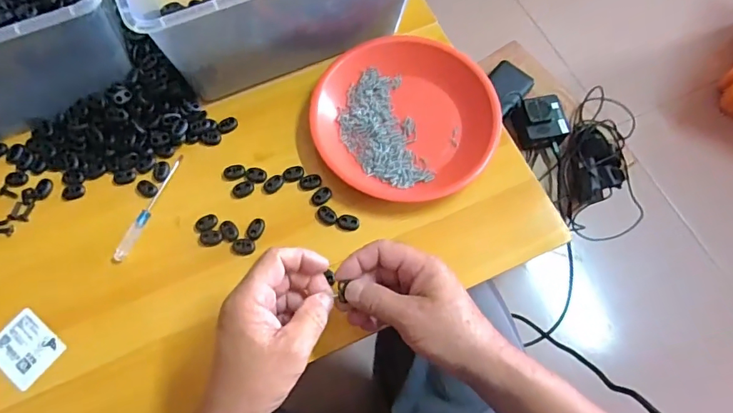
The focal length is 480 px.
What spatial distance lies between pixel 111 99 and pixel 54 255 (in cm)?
16.7

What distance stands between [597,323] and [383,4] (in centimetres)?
115.1

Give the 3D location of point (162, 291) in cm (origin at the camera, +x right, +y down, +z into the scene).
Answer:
(-19.4, 8.1, 45.2)

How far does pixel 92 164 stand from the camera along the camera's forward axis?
49.6cm

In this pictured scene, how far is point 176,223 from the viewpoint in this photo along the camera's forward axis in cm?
48.0

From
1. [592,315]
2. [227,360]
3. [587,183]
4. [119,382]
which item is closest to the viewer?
[227,360]

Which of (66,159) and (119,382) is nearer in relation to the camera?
(119,382)

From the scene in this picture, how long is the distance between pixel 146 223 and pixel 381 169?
0.799 feet

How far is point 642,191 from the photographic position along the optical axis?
3.476 feet

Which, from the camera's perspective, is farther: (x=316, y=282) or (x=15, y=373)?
(x=15, y=373)

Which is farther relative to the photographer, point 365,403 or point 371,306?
point 365,403

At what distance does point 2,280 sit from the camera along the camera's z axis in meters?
0.46

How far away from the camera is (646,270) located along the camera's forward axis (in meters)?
1.15

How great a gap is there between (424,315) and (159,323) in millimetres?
253

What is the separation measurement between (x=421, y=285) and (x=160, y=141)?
32.0 cm

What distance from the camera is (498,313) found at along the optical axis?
0.53 m

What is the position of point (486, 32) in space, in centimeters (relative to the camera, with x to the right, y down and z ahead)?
(33.2, -48.0, 131.4)

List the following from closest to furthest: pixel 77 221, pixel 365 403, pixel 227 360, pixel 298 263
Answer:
pixel 227 360
pixel 298 263
pixel 77 221
pixel 365 403

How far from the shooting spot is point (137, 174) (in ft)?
1.62

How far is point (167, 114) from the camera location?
50.6cm

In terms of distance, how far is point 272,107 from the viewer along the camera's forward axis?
523 mm

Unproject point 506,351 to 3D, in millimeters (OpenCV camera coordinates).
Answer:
(101, 105, 345)

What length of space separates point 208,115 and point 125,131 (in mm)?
85
